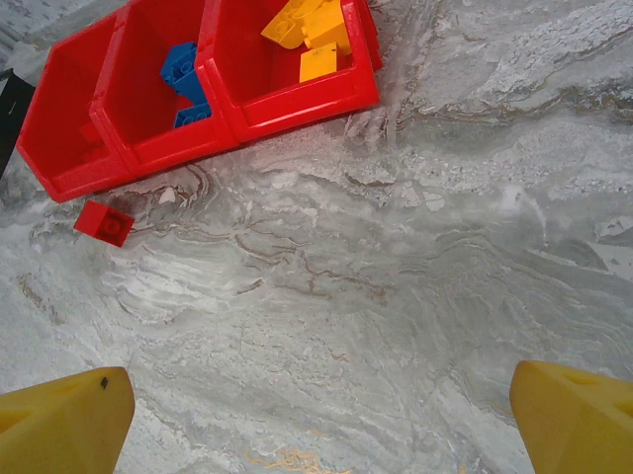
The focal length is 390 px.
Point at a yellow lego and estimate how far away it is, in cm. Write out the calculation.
Pixel: (317, 61)
Edge pixels: (300, 68), (336, 56)
Apparent size = √((336 - 300)² + (68 - 56)²) = 38 px
Actual size ≈ 3.0 cm
Depth = focal length × actual size / apparent size = 390 × 3.0 / 38 = 30.8 cm
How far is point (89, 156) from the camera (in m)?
0.444
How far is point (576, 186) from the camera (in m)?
0.222
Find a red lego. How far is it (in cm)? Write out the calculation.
Pixel: (102, 222)
Edge pixels: (80, 213), (128, 233)
Apparent size = √((128 - 80)² + (233 - 213)²) = 52 px
Actual size ≈ 4.8 cm
Depth = focal length × actual size / apparent size = 390 × 4.8 / 52 = 36.0 cm
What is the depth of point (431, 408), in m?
0.214
